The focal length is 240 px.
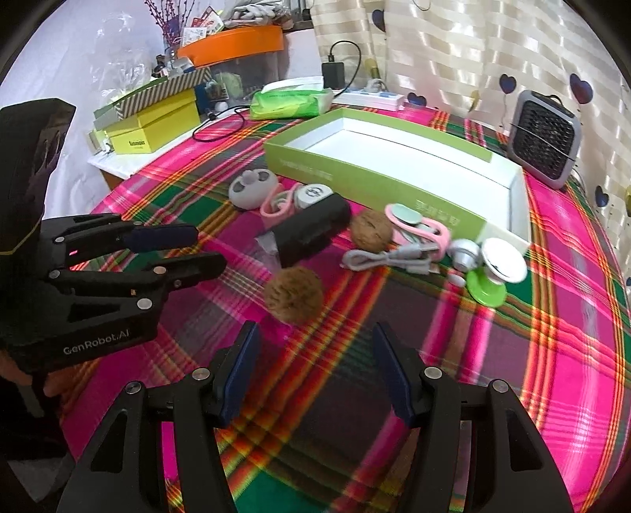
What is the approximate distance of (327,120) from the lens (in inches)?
10.53

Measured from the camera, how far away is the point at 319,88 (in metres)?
0.336

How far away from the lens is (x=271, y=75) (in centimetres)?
50.2

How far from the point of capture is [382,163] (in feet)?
0.777

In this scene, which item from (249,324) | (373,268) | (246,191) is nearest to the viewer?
(249,324)

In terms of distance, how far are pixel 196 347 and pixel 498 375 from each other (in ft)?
0.585

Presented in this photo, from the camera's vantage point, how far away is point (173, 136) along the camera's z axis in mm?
393

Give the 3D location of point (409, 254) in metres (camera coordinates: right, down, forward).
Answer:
(0.058, -0.006, 0.141)

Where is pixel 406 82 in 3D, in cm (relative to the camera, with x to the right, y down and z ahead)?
(20.3, -40.2, 39.6)

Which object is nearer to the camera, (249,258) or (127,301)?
(127,301)

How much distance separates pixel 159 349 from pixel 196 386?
84mm

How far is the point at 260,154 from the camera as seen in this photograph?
0.273 meters

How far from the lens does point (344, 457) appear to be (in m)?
0.086

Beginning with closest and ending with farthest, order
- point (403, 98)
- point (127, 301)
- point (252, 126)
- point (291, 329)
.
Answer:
1. point (127, 301)
2. point (291, 329)
3. point (252, 126)
4. point (403, 98)

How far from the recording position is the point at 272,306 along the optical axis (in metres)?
0.122

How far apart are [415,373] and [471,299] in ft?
0.288

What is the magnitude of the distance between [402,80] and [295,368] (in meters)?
0.576

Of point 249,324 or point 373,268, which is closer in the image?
point 249,324

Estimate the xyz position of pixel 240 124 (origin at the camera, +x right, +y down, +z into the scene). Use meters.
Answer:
(-0.130, -0.247, 0.365)

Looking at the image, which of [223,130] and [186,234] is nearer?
[186,234]

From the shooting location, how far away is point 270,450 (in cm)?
9.0

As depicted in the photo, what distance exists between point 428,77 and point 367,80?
14.4cm
